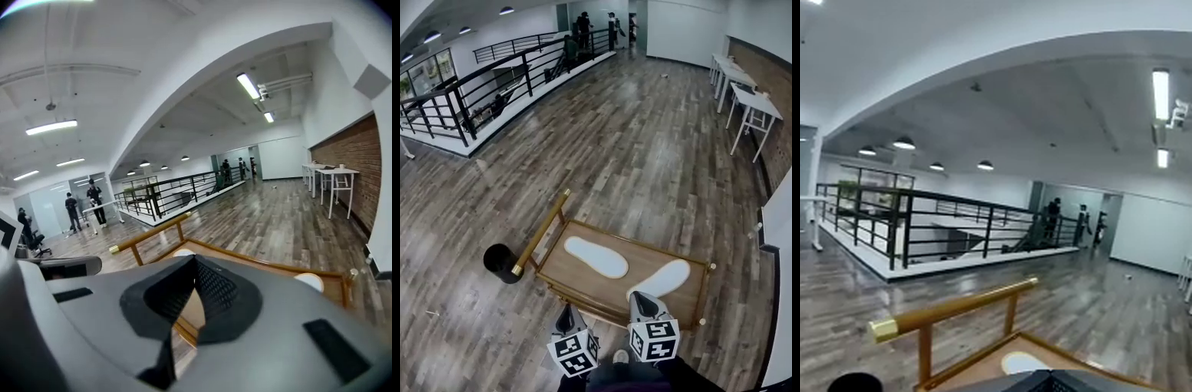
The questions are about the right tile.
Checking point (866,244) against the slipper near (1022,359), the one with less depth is the slipper near (1022,359).
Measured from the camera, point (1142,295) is 2.84 m away.
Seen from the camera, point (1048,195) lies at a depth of 6.32 m.
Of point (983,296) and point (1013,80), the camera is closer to point (983,296).
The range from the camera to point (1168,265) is 4.45 m.
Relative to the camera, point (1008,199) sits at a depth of 5.94 m.
